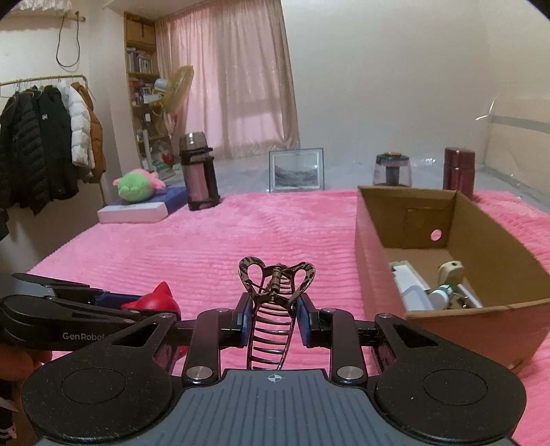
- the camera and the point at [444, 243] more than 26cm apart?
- Yes
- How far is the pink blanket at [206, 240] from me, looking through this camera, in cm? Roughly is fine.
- 66cm
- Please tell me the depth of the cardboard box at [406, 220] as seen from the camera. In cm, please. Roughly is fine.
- 45cm
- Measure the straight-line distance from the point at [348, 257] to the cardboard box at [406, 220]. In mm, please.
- 137mm
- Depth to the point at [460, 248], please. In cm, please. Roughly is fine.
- 40cm
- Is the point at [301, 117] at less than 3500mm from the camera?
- Yes
